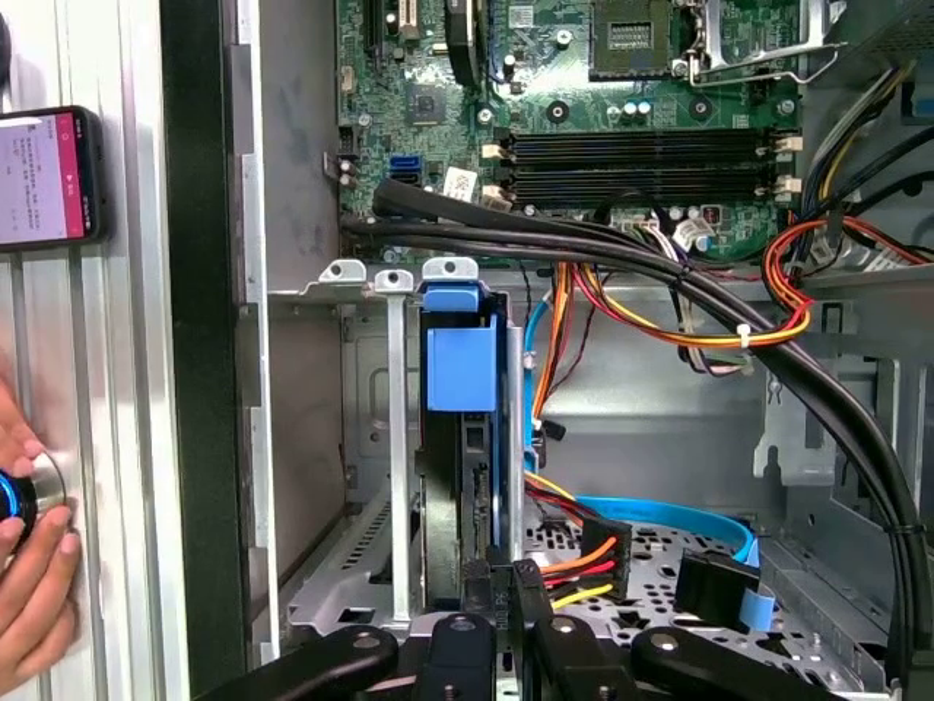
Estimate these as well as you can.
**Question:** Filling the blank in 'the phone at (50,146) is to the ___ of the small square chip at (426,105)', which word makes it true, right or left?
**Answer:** left

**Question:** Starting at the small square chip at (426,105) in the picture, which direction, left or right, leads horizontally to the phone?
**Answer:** left

